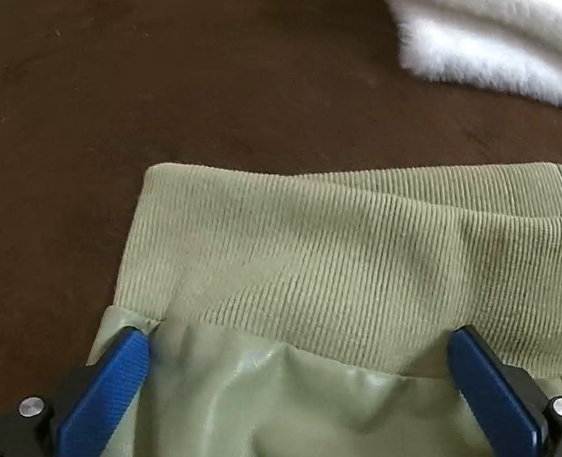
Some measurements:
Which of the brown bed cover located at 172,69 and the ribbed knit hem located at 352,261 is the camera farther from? Probably the brown bed cover.
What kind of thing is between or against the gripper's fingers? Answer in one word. Clothing
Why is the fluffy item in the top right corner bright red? It isn't red; the fluffy item in the top right corner is white.
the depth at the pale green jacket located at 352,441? The depth is 3.9 in.
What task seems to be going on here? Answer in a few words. Handling or folding a garment
